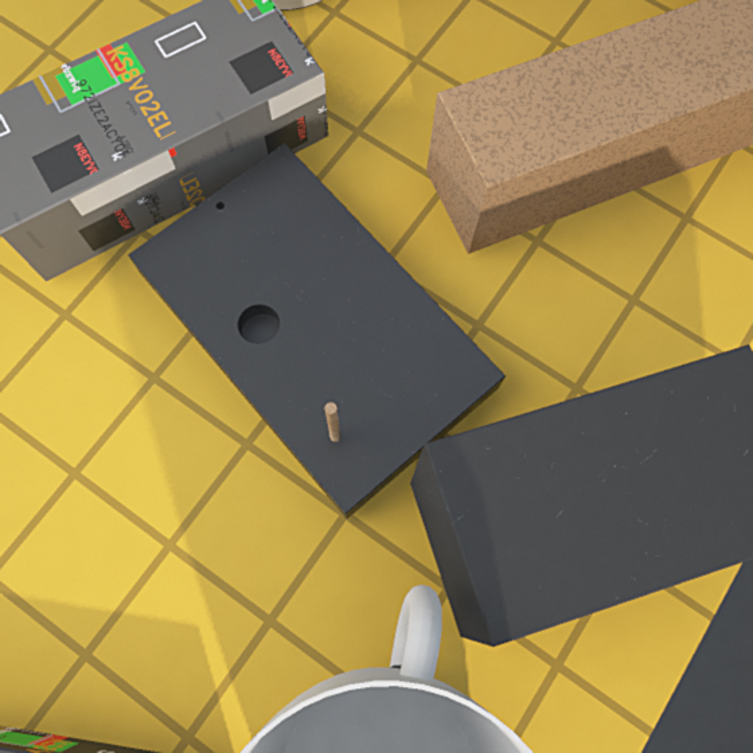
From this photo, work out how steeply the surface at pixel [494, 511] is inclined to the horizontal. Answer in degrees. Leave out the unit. 0
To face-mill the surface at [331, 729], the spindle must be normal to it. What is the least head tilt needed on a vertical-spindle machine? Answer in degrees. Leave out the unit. 0
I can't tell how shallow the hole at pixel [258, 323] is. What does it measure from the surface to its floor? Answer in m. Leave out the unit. 0.01
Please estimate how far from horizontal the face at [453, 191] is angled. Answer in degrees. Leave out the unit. 90
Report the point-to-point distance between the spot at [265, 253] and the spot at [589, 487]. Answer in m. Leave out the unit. 0.18
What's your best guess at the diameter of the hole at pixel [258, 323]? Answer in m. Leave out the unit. 0.02
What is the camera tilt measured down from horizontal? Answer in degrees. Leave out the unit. 73
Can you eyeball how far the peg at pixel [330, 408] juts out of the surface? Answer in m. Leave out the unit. 0.05
